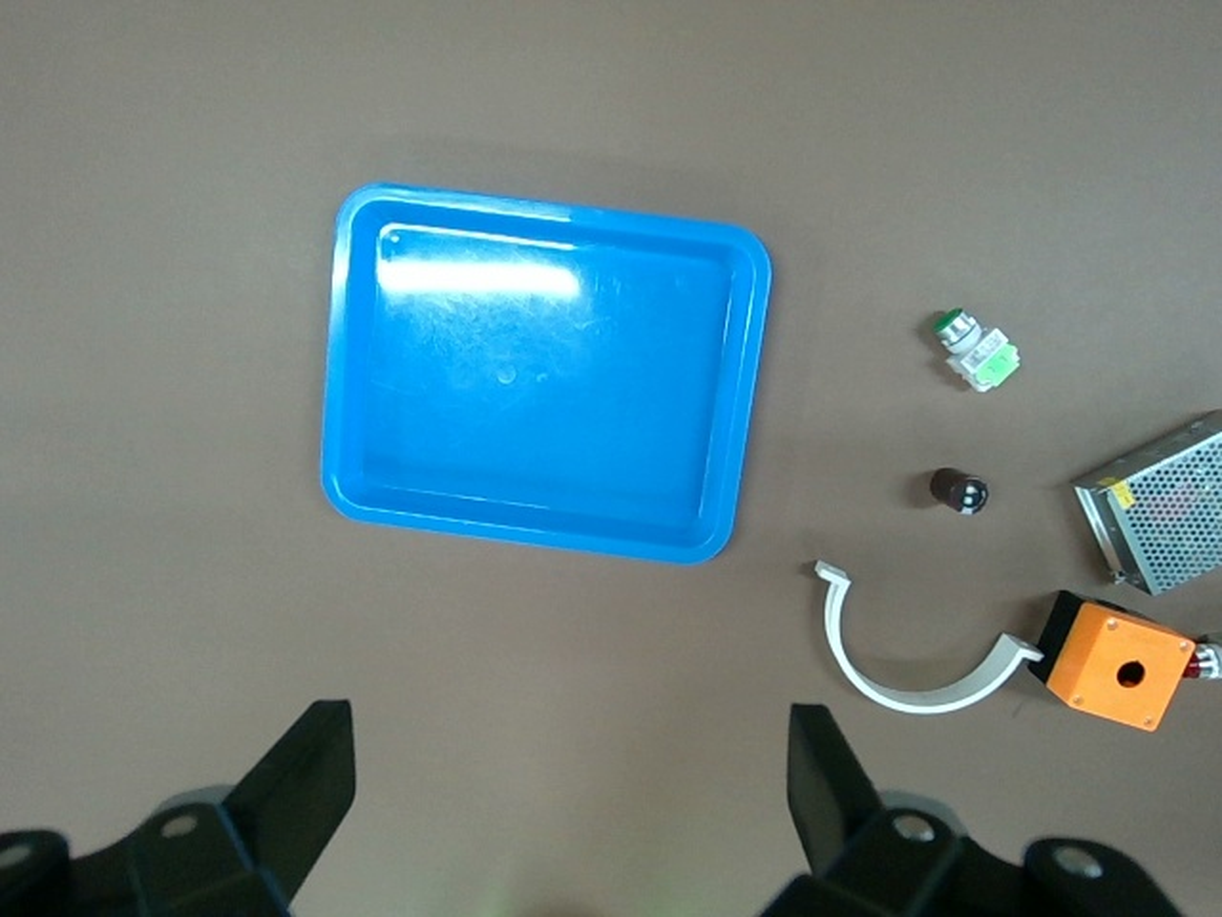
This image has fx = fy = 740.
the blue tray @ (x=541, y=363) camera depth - 23.5 inches.
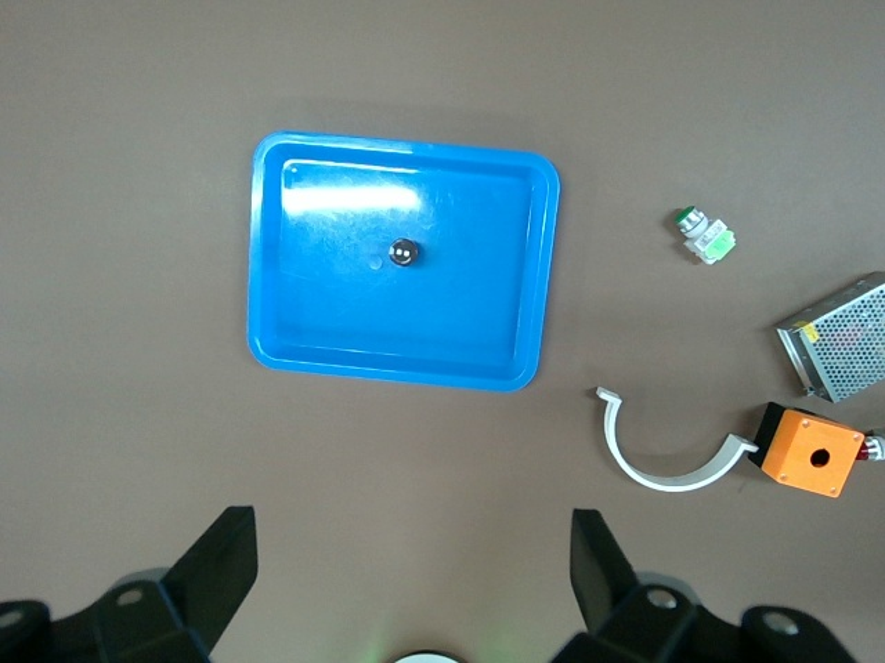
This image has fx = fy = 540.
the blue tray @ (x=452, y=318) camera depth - 24.7 inches.
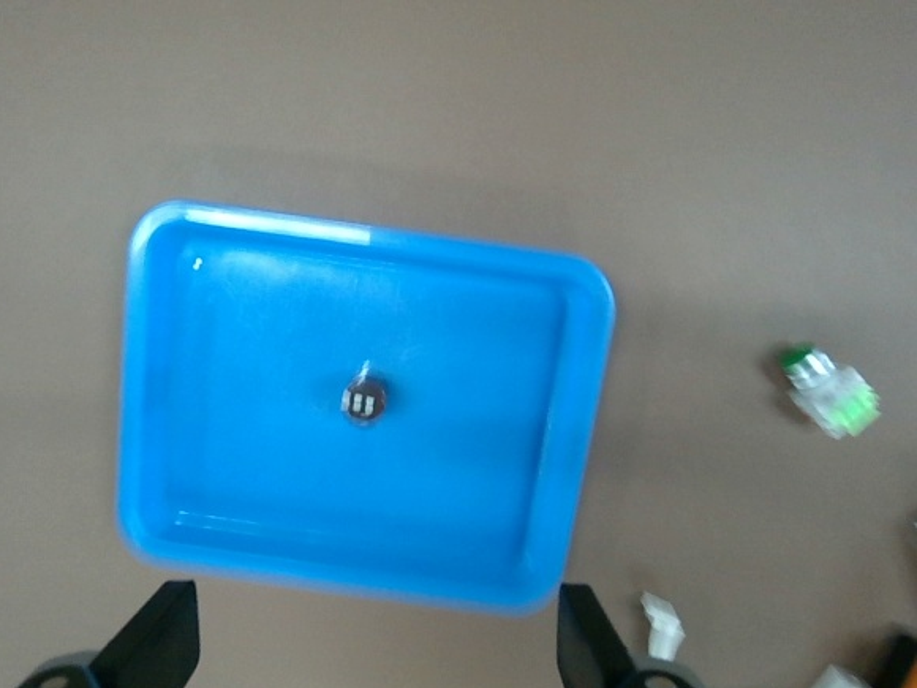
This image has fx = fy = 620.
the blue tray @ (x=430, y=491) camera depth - 18.5 inches.
